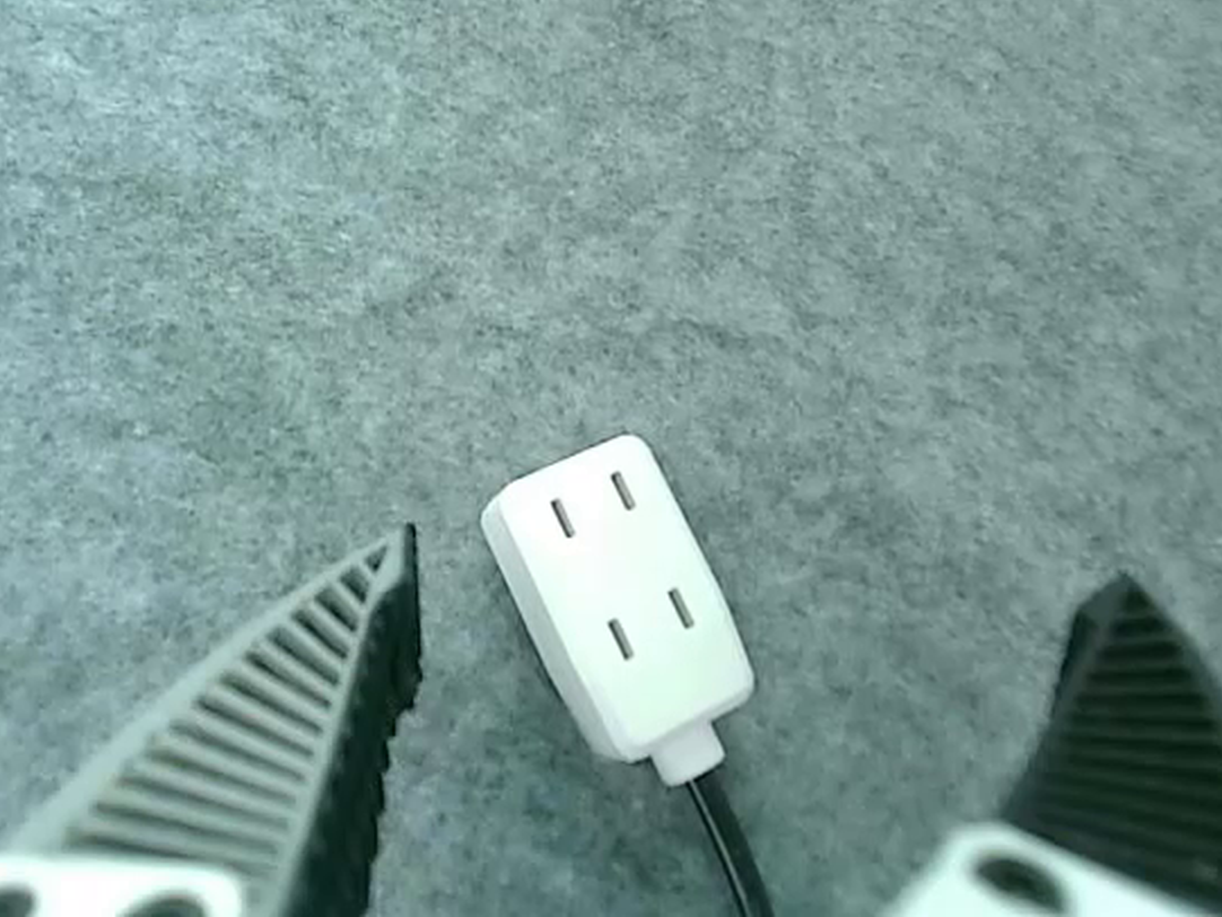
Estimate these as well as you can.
Query: Before I do anything, I need to know how wide the socket near <617, 597> is. (Unit: centimeters) A rough figure will do.
Result: 3cm
Query: Please, the length of the socket near <617, 597> in centimeters? A rough figure will do.
Result: 5cm
Query: Depth to the socket near <617, 597>, please. (Unit: centimeters) A rough figure will do.
Result: 14cm
